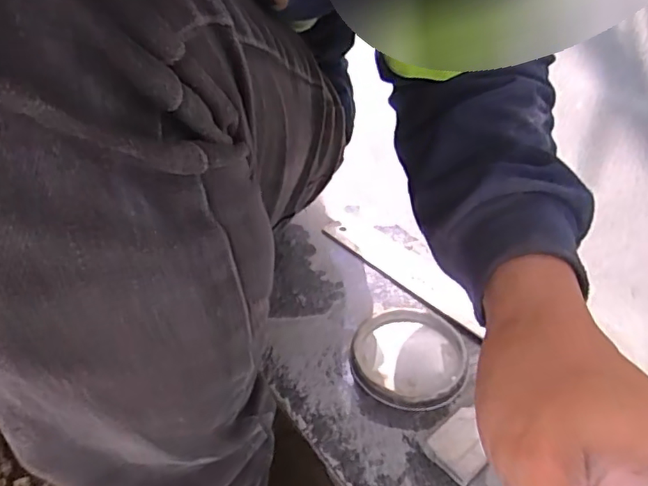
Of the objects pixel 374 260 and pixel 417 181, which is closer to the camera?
pixel 417 181

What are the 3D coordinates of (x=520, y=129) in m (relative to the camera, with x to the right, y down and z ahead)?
(0.101, -0.058, 0.282)

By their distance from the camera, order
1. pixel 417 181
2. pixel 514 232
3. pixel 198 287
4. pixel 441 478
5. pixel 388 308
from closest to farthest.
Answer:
1. pixel 198 287
2. pixel 514 232
3. pixel 417 181
4. pixel 441 478
5. pixel 388 308

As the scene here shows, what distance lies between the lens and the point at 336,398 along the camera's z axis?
39.8 cm

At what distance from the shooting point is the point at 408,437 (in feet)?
1.229

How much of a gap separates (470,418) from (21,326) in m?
0.311

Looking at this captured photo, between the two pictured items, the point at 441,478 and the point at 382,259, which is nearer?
the point at 441,478

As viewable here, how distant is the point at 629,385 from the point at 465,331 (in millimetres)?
256

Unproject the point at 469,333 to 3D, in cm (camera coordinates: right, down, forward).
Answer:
(11.7, 7.2, 43.8)

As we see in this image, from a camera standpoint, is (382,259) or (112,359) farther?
(382,259)

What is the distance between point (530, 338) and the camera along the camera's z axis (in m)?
0.207

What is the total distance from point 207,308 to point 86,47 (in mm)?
90

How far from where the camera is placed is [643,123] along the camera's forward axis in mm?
544

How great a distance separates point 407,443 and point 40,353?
28.7cm

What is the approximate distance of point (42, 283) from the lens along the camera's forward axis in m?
0.126

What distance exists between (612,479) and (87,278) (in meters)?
0.166

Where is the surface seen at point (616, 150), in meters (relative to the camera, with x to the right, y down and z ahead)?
(0.308, -0.097, 0.577)

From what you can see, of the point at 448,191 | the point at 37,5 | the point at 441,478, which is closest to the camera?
the point at 37,5

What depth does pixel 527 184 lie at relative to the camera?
0.254m

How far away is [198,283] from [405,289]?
335 mm

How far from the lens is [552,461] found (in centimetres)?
17.5

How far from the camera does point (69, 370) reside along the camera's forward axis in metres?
0.148

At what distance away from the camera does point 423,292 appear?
482 millimetres
